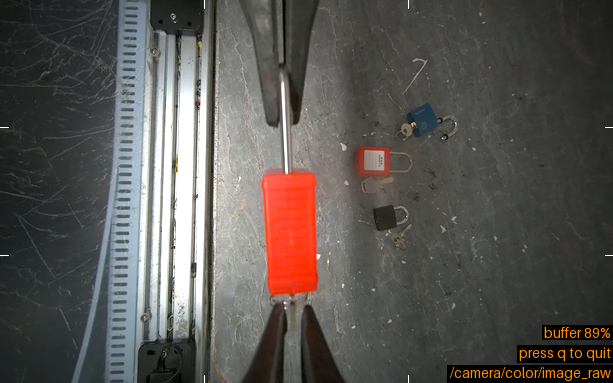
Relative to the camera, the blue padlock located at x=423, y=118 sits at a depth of 0.33 m.
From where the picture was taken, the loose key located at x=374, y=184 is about 0.33 m away.
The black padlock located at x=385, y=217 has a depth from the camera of 0.32 m.
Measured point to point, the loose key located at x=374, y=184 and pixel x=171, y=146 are 0.31 m apart.
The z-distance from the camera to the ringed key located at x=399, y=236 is 0.33 m.
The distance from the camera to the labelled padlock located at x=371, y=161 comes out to 0.31 m.
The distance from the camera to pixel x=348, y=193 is 0.33 m.
